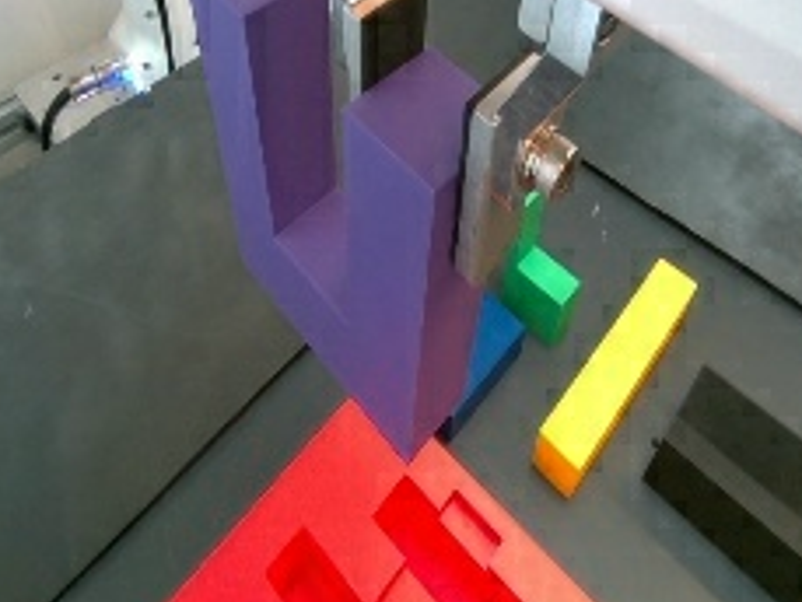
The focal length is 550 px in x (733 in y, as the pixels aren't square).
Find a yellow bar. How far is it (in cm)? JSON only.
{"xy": [579, 428], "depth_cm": 42.3}
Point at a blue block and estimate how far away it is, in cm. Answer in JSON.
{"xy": [499, 337], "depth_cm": 47.6}
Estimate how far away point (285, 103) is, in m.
0.182
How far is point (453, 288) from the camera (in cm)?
15.9
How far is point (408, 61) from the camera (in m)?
0.150
